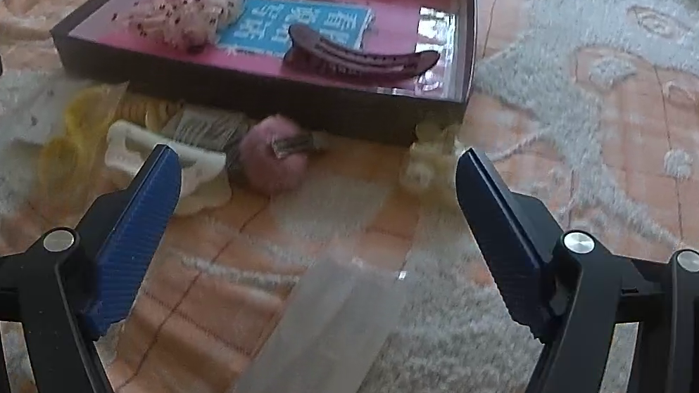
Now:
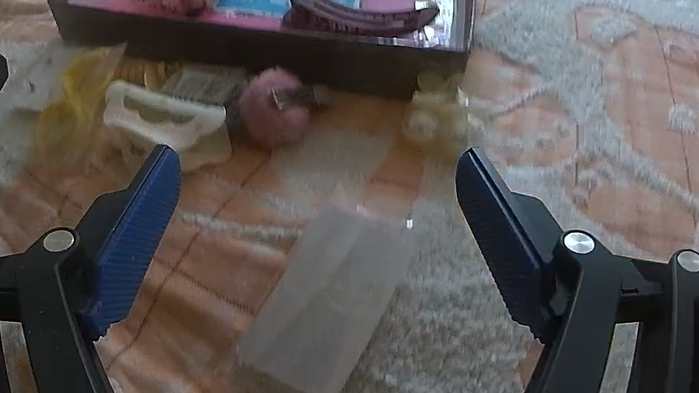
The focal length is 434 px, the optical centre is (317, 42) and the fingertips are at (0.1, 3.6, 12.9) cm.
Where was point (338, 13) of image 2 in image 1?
[339, 54]
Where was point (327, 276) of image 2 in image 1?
[322, 324]
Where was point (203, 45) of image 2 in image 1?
[204, 87]
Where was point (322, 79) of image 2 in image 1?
[321, 125]
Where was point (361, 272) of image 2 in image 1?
[354, 321]
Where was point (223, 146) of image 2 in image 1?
[223, 190]
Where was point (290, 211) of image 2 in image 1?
[287, 258]
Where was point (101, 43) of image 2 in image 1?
[103, 80]
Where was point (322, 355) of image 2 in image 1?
out of view
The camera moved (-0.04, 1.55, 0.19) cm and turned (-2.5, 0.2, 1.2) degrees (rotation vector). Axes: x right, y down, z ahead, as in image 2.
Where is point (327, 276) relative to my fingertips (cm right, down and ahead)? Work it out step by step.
Match in image 1: (322, 324)
Lens distortion: too large to triangulate
Depth by eye ≈ 13.7 cm
Right of the camera ≈ 0.3 cm
Down from the camera ≈ 8.3 cm
Offset = (right, down, depth) - fingertips = (0.3, 8.3, 13.7) - (0.1, 3.6, 12.9) = (0.2, 4.7, 0.8) cm
If I closed now, would that point be between the fingertips? no
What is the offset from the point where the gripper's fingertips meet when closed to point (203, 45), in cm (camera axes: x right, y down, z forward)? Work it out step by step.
Match in image 1: (204, 87)
Lens distortion: too large to triangulate
Depth by eye ≈ 25.6 cm
Right of the camera ≈ -6.9 cm
Down from the camera ≈ 0.2 cm
Offset = (right, down, depth) - fingertips = (-6.9, 0.2, 25.6) - (0.1, 3.6, 12.9) = (-7.0, -3.4, 12.7) cm
If I closed now, would that point be between the fingertips? no
